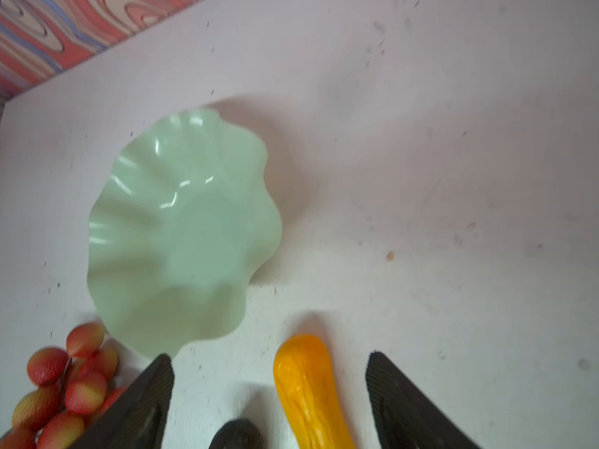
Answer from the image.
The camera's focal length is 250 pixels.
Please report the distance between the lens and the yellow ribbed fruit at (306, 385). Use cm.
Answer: 19.1cm.
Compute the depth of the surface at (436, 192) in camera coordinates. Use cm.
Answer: 23.4cm.
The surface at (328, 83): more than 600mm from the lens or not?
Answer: No.
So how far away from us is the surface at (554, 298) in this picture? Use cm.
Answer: 20.1cm.
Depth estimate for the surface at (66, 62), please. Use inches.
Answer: 19.0in.
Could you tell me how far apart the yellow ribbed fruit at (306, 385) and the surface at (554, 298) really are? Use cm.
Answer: 18.4cm.
